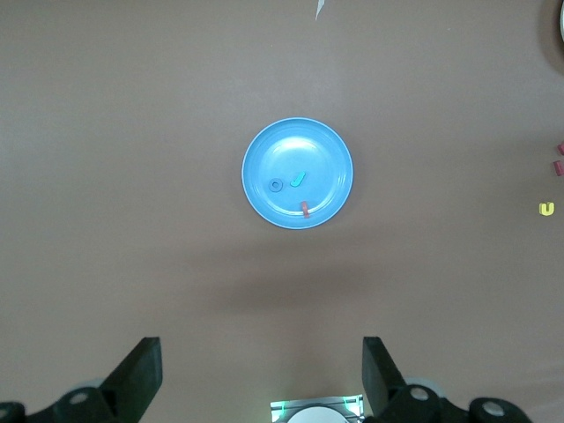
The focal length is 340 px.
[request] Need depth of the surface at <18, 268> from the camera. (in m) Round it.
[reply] Estimated at 0.66 metres.
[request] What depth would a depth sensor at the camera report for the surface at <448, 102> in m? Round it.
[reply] I'd estimate 0.61 metres.
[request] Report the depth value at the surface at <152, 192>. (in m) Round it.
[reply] Somewhere near 0.64 metres.
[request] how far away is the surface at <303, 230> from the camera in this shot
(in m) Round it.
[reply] About 0.65 metres.
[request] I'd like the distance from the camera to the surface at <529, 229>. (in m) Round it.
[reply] That's 0.65 metres.
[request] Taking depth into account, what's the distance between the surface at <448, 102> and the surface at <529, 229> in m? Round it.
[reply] Somewhere around 0.29 metres.
